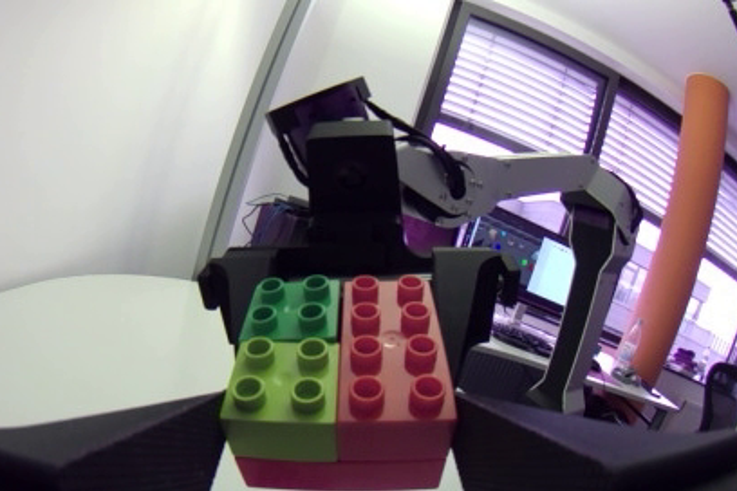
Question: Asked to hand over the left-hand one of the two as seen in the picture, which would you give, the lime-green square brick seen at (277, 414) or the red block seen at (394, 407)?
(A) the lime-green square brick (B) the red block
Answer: (A) the lime-green square brick

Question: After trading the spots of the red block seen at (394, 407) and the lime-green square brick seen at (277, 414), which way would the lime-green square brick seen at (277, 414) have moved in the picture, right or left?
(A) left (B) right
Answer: (B) right

